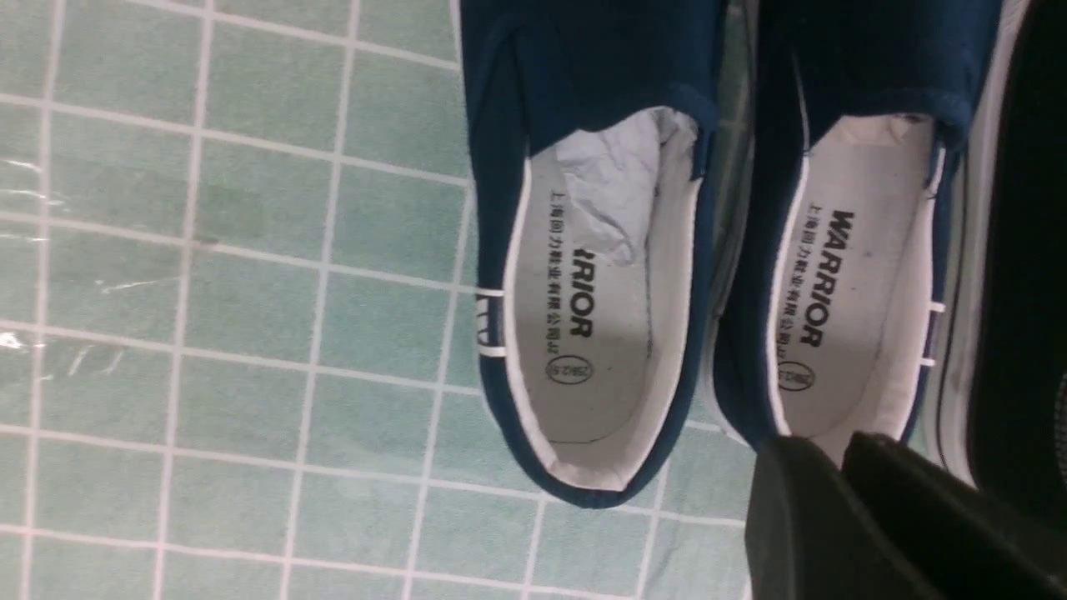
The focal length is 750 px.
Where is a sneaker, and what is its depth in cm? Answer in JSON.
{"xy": [590, 73], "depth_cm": 20.6}
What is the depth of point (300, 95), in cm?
27.1
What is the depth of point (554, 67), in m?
0.212
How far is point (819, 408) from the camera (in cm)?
27.7
